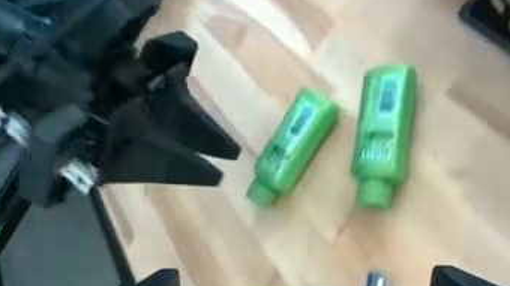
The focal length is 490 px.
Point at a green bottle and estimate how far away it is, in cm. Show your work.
Location: (309, 119)
Opposite edges: (256, 204), (325, 95)
Apparent span = √((325 − 256)² + (204 − 95)²) = 129 px
Physical span ≈ 10.0 cm
Depth = focal length × physical span ÷ apparent span = 490 × 10.0 ÷ 129 = 38.0 cm
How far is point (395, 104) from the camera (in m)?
0.324
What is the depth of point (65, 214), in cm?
64.3
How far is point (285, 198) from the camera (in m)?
0.399
